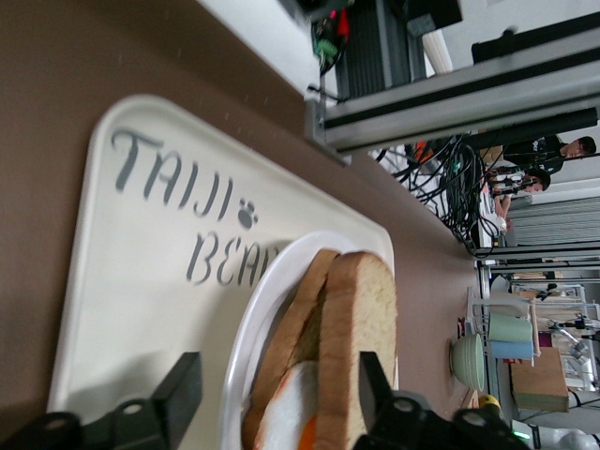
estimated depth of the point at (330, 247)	10.4 inches
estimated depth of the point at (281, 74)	11.3 inches
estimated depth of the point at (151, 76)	7.1 inches
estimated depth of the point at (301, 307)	8.7 inches
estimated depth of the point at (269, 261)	9.9 inches
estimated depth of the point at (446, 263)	33.1 inches
